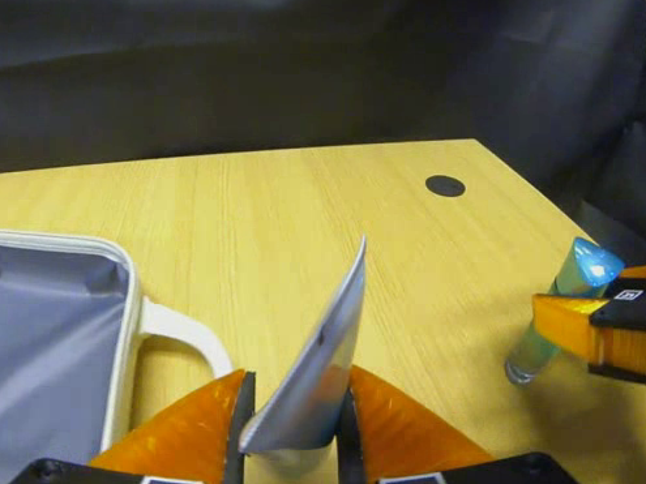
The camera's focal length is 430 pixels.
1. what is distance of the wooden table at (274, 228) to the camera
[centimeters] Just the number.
42.8
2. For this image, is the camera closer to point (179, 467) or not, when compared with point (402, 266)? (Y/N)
Y
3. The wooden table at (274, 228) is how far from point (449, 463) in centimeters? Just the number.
36.2
